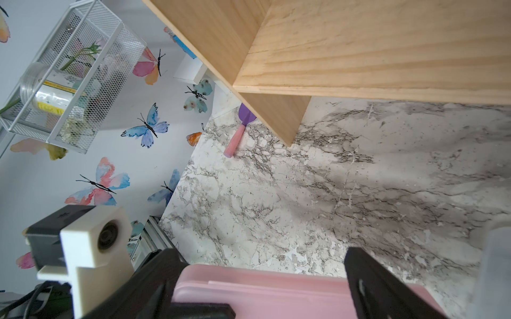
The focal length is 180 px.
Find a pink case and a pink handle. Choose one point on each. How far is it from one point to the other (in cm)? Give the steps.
Pink case: pixel (268, 295), depth ~ 12.2 cm
Pink handle: pixel (235, 141), depth ~ 51.4 cm
Offset in the image plane ~ 15.1 cm
Depth offset = 51.4 - 12.2 = 39.2 cm
Distance = sqrt(offset in the image plane**2 + depth offset**2) = sqrt(15.1**2 + 39.2**2) = 42.0 cm
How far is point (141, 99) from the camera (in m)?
0.566
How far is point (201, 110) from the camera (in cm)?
71.5
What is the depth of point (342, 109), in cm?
39.3
